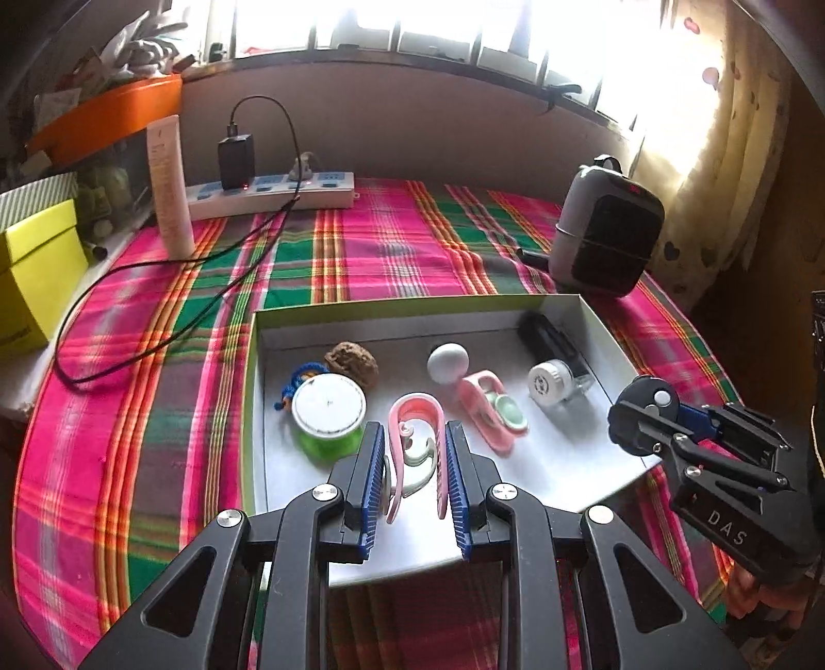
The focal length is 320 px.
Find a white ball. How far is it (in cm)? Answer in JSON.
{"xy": [448, 364], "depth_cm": 18.3}
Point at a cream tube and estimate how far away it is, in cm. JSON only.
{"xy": [170, 173], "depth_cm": 18.7}
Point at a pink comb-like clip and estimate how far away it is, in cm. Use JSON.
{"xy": [413, 405], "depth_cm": 12.1}
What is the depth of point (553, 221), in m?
0.44
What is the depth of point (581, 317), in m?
0.23
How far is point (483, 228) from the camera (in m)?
0.37
